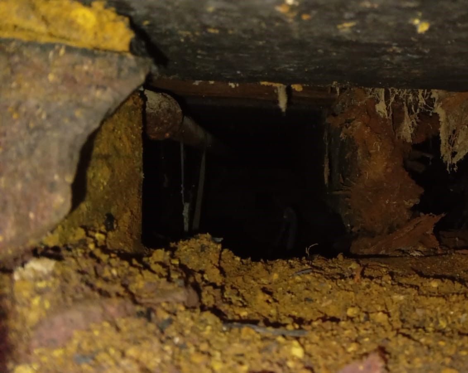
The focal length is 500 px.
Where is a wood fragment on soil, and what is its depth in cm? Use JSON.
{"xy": [401, 238], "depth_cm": 48.5}
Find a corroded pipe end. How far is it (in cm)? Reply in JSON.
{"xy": [162, 115], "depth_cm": 41.9}
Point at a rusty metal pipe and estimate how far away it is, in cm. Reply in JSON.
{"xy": [177, 124], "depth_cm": 45.4}
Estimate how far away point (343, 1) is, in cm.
27.1
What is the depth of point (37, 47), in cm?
28.2
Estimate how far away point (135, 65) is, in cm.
28.6
